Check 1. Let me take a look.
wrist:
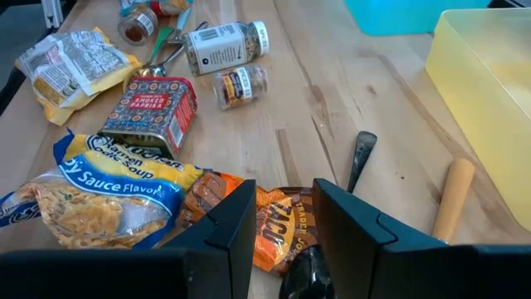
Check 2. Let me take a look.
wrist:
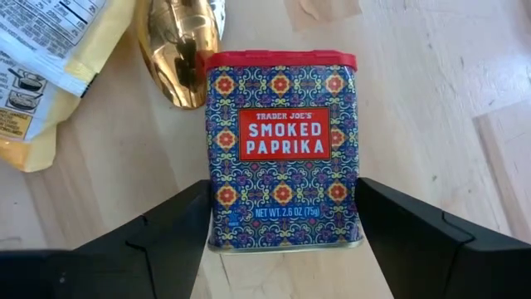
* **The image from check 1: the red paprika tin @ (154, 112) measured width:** 3 inches
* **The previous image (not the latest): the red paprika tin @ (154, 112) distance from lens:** 10 inches
